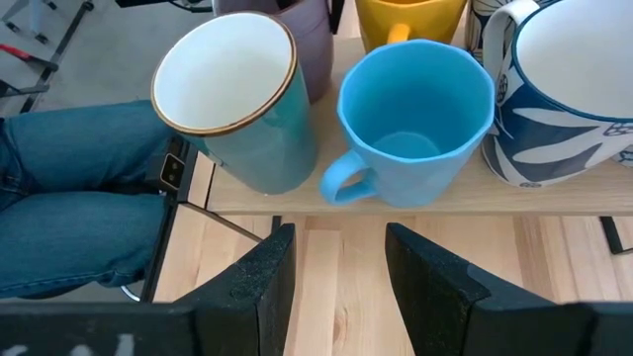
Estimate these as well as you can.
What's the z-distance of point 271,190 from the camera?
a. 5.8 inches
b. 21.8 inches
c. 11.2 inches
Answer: c. 11.2 inches
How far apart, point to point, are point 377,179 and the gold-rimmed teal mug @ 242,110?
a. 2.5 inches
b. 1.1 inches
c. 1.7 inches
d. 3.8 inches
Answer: d. 3.8 inches
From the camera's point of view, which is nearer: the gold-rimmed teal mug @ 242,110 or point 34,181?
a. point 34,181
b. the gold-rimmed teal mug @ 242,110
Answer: b. the gold-rimmed teal mug @ 242,110
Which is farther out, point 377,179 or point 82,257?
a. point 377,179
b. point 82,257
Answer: b. point 82,257
